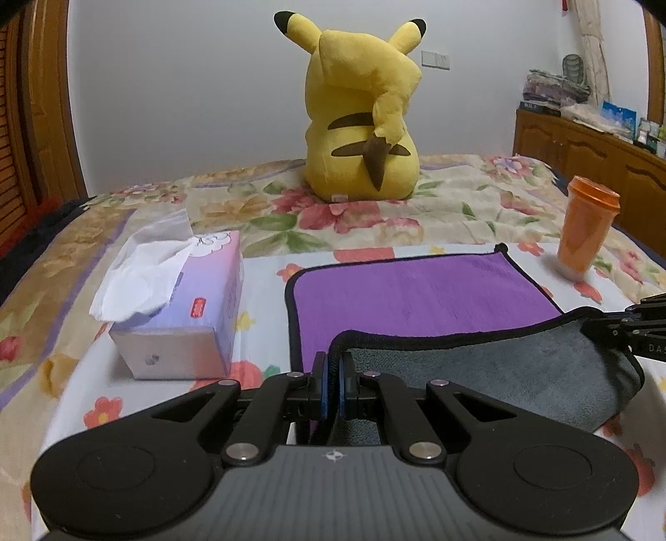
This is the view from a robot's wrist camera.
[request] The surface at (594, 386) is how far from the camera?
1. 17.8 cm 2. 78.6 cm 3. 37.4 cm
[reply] 1. 17.8 cm
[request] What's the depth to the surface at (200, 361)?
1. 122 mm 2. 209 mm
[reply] 2. 209 mm
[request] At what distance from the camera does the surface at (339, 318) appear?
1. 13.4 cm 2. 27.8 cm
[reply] 2. 27.8 cm
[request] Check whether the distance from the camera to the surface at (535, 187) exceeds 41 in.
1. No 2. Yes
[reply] 1. No
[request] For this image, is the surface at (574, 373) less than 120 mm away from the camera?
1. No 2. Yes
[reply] 1. No
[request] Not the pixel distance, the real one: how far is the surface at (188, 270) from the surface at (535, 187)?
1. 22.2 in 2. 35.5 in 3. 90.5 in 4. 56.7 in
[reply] 2. 35.5 in
